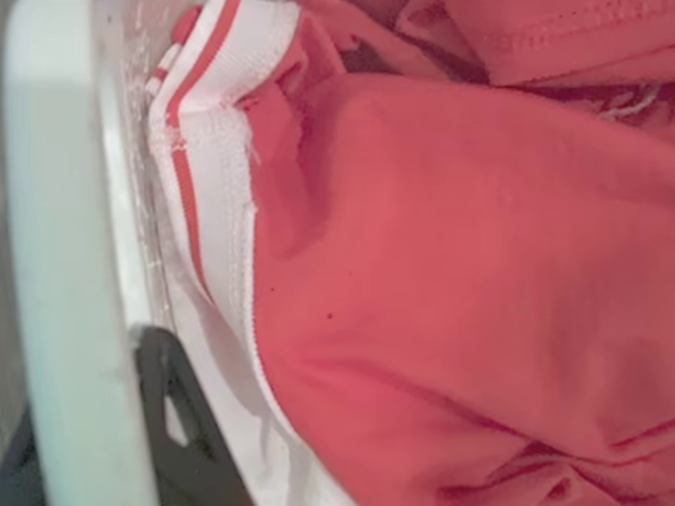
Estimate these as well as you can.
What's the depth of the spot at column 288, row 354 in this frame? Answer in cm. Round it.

17 cm

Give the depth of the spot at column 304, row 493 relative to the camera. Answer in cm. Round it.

19 cm

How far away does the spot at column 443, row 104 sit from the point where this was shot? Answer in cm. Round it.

18 cm

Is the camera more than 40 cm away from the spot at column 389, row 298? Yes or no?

no

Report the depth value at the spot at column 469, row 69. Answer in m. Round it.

0.19 m

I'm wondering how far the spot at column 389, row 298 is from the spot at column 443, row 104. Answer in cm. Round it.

5 cm

